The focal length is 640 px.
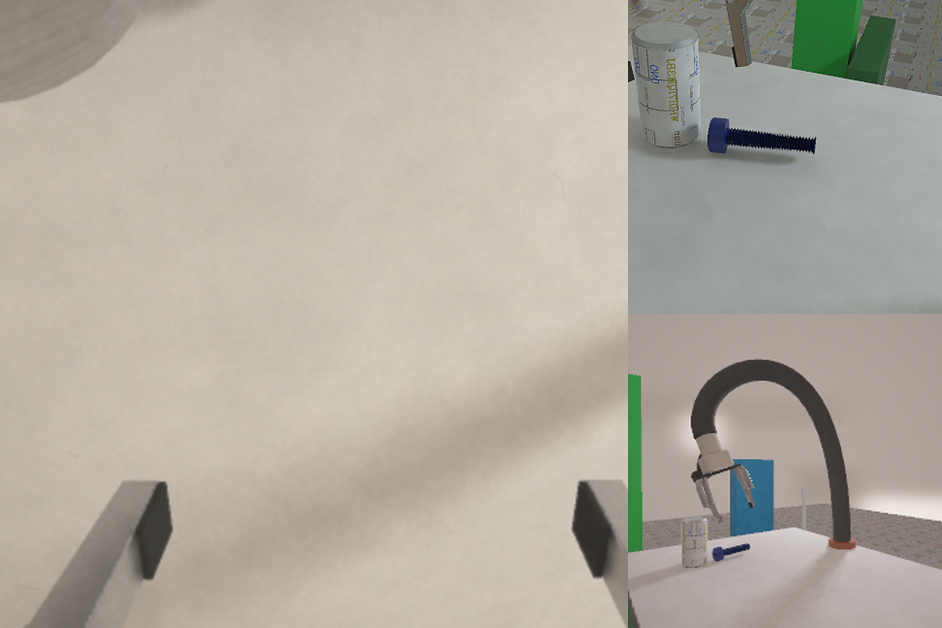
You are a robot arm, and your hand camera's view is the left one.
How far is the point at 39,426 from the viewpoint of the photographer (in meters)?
0.292

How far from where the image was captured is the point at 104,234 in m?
0.245

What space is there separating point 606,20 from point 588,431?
24.5 centimetres

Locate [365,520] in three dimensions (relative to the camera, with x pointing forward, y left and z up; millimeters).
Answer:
(386, -31, -125)

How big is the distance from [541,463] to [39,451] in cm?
28.3

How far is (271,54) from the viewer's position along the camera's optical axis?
0.720 ft

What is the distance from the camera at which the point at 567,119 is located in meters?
0.256

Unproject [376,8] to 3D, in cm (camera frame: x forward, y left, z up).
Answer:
(21.7, -2.1, 10.4)

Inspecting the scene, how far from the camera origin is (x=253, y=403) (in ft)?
1.020

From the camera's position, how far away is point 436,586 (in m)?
0.452

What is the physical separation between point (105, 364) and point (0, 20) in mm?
202

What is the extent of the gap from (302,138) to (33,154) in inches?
3.58

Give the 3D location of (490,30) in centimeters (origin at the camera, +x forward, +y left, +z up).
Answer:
(22.9, -6.4, 10.3)

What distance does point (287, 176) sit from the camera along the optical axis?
246 millimetres

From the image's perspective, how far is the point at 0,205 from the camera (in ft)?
0.760

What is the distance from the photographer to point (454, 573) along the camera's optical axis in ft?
1.463
